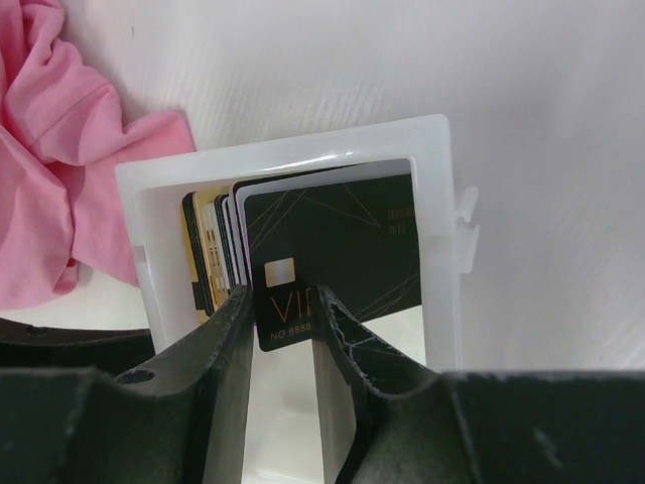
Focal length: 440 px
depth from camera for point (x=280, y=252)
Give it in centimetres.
Approximately 14.9 cm
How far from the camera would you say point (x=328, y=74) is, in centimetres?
Approximately 20.0 cm
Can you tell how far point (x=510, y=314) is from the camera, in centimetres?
Approximately 19.9 cm
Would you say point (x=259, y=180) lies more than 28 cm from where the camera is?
No
